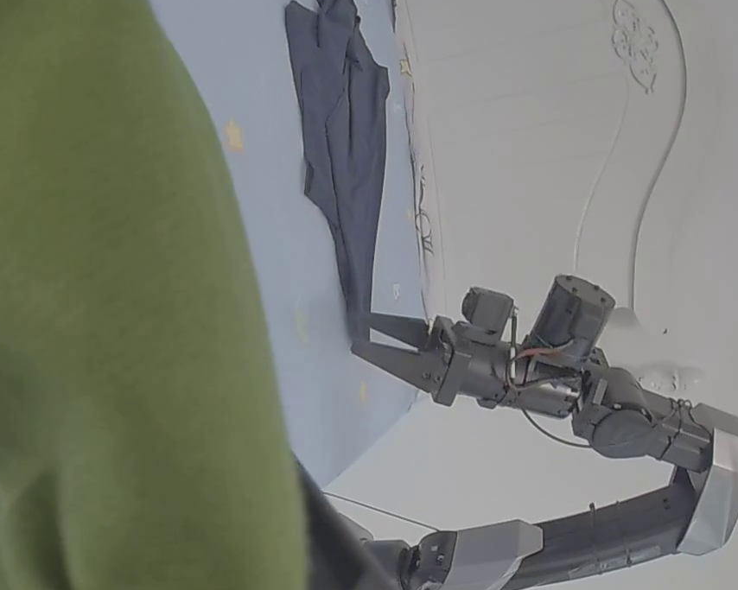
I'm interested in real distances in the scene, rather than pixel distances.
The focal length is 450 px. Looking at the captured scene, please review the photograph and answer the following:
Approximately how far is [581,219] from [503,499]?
66.2cm

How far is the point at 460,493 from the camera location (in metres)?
1.15

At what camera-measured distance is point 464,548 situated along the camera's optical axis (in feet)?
1.79

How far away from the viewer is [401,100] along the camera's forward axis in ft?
3.35

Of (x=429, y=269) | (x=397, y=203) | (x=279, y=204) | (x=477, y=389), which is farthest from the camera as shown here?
(x=429, y=269)

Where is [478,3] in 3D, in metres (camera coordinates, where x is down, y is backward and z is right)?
(-0.683, -0.988, 0.314)

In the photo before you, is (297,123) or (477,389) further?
(297,123)

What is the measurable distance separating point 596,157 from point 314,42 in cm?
66.8

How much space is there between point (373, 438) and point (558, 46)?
90.0 centimetres

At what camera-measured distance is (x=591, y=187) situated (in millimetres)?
953

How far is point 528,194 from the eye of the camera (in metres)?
1.00

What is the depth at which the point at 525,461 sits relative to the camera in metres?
1.09

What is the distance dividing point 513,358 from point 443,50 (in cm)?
90.1

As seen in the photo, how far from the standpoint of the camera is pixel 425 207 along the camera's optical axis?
1.07m

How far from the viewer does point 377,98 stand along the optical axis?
816mm

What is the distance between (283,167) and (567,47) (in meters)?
0.80

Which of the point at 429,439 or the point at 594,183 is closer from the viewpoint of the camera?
the point at 594,183

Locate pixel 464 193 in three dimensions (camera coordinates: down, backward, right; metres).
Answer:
(-0.226, -1.054, 0.227)

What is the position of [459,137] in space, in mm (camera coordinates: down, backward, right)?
(-357, -1046, 226)

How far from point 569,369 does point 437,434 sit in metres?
0.79

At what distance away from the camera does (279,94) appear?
51.3cm

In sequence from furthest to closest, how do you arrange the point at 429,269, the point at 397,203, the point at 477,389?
1. the point at 429,269
2. the point at 397,203
3. the point at 477,389

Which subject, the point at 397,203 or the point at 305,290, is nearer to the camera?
the point at 305,290
